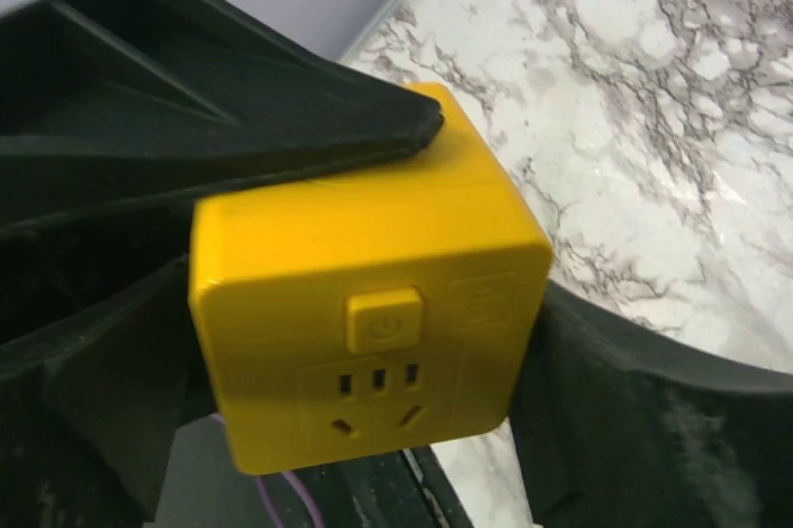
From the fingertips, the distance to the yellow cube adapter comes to 6 cm.
